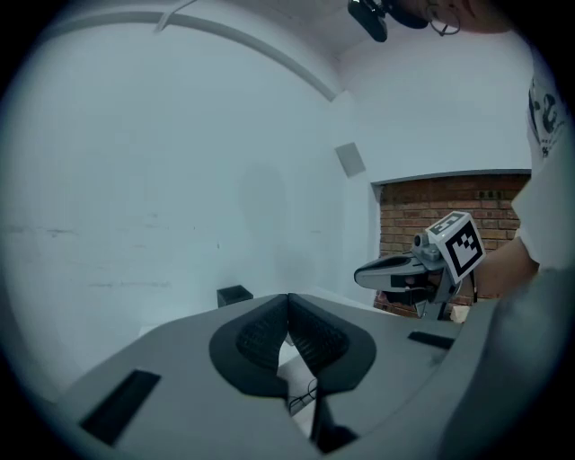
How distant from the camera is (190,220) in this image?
0.38 m

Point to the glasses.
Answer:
(306, 391)

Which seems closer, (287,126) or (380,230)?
(287,126)

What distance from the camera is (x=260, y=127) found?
0.52 meters

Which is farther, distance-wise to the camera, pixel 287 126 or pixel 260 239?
pixel 287 126

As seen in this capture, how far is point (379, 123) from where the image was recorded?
785mm

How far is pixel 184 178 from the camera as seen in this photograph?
1.193ft

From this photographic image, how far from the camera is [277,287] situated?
58.9 centimetres

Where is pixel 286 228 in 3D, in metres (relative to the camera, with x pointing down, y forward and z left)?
(-0.001, 0.620, 0.011)

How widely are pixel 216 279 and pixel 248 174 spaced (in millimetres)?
413

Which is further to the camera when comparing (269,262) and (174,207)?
(269,262)

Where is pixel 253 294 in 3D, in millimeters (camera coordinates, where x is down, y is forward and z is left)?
(269, 517, 142)

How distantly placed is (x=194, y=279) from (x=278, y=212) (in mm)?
417

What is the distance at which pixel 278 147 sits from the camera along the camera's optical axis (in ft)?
1.92

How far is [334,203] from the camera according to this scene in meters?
0.87

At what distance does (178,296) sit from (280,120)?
34.66 inches

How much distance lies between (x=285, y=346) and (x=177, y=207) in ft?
1.75

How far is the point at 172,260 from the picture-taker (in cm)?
34.5
